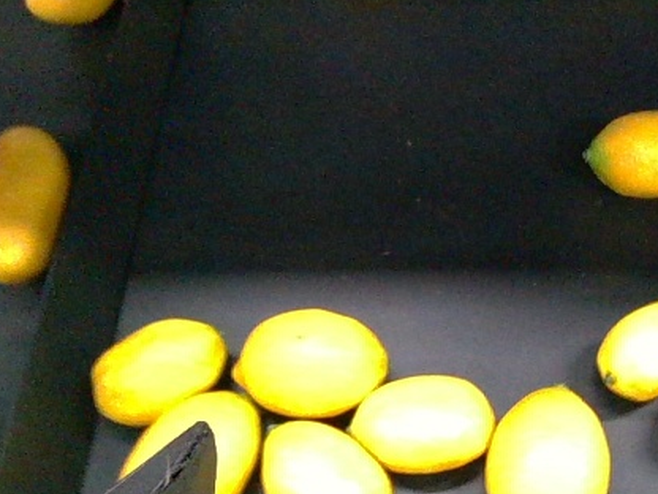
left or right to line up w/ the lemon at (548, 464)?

right

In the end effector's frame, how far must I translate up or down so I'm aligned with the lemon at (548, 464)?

down: 169 millimeters

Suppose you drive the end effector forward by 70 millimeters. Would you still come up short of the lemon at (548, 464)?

yes

